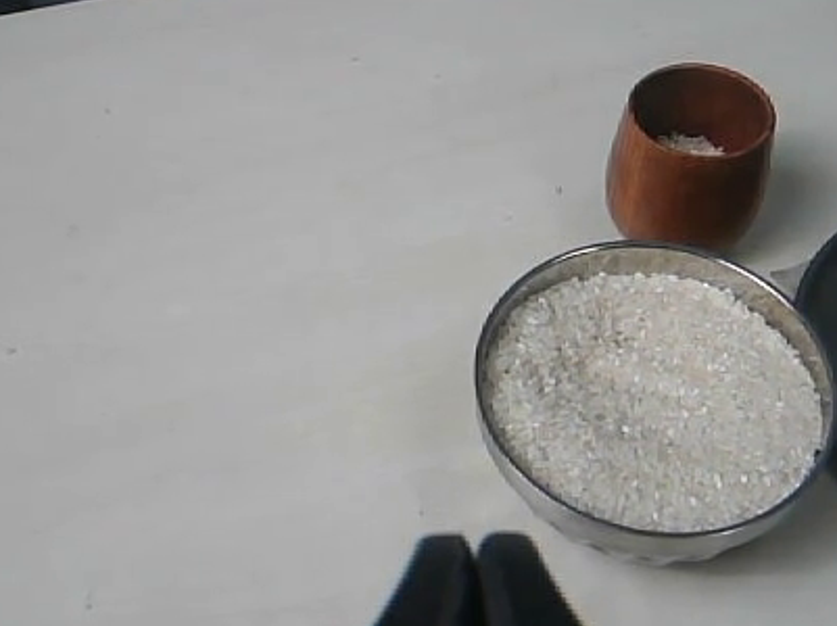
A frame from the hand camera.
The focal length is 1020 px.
If the end effector travels 57 cm straight along where it's pointed, does it stop short of the bowl at (625, 255)?

no

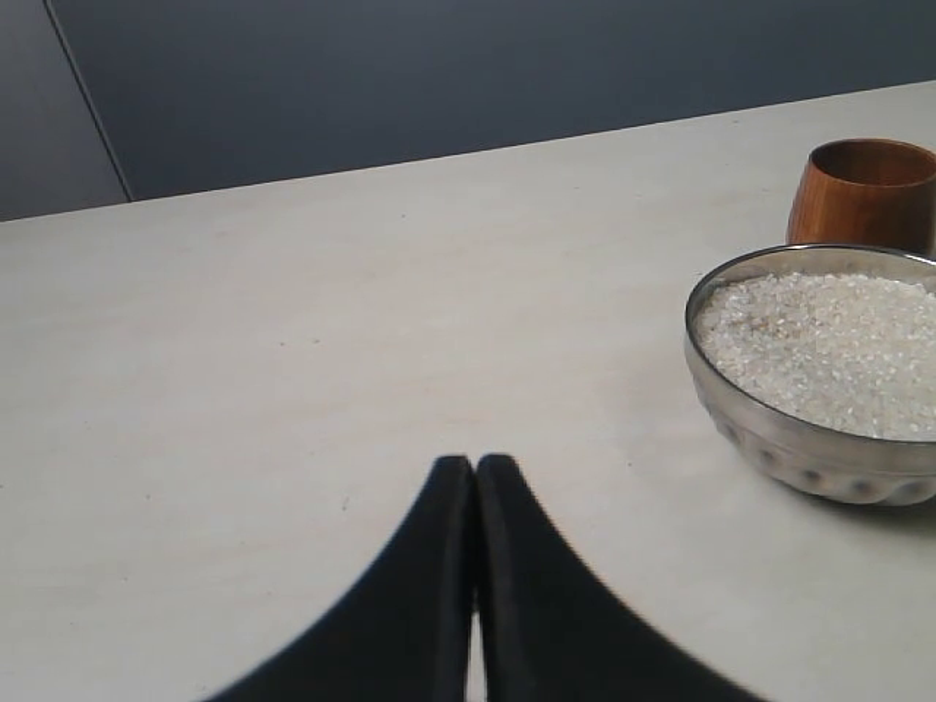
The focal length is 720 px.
If the end effector travels 27 cm straight along where it's pointed, does it stop short of the bowl at (840, 467)?

no

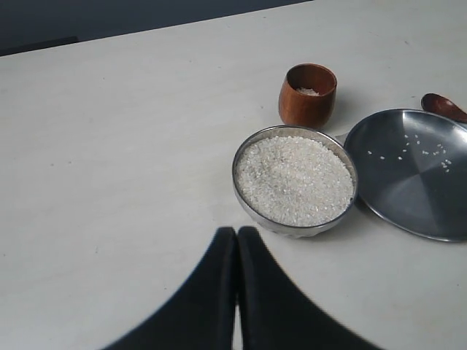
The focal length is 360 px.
If the end effector travels 50 cm straight along where it's pointed, does it stop short of the bowl at (281, 130)?

no

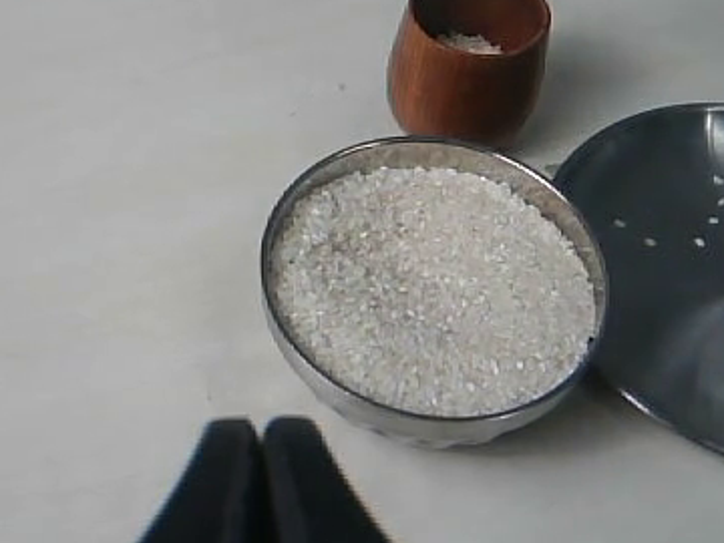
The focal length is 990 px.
If the end effector travels 70 cm straight along where it's pointed, does it stop short of the bowl at (387, 153)?

no

